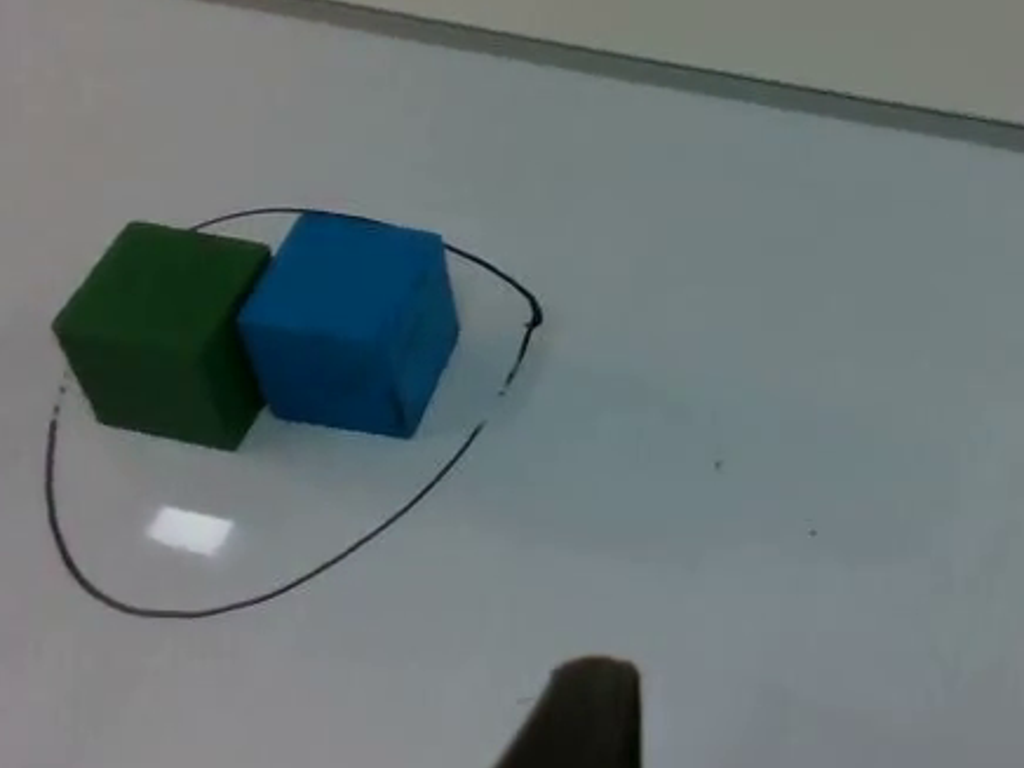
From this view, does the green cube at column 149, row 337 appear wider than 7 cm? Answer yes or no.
no
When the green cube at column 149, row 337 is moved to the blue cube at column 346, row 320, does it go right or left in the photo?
right
